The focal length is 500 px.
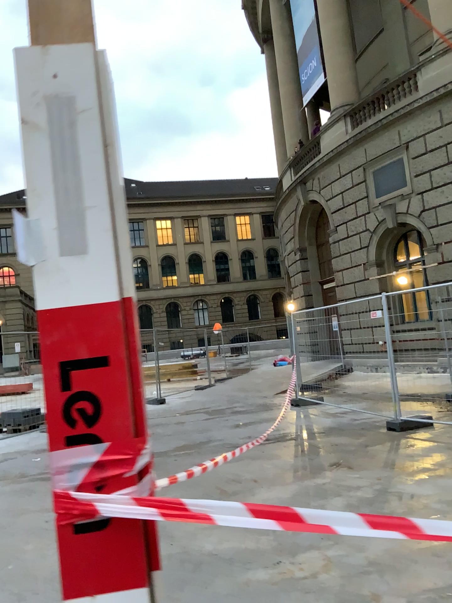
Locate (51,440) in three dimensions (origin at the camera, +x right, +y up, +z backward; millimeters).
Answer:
(-313, -263, -904)

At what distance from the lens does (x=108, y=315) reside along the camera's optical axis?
903 mm

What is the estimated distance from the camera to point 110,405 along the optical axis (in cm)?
88

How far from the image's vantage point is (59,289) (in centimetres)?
90

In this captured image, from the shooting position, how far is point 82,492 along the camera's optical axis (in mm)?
876

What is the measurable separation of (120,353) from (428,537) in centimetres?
338

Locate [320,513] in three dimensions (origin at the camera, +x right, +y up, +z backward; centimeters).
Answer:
(77, -177, -405)

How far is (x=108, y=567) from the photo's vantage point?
2.84 ft

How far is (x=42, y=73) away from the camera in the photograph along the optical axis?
930mm

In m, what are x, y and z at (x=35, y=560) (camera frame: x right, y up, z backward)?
(-1.31, -1.84, -3.46)

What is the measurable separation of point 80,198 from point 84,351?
273 mm

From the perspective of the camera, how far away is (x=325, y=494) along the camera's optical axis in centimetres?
447

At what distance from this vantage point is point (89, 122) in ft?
3.04

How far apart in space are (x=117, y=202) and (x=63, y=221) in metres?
0.11

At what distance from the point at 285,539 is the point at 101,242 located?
3.33m

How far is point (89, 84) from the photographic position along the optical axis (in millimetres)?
934

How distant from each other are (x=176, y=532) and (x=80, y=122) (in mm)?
3703
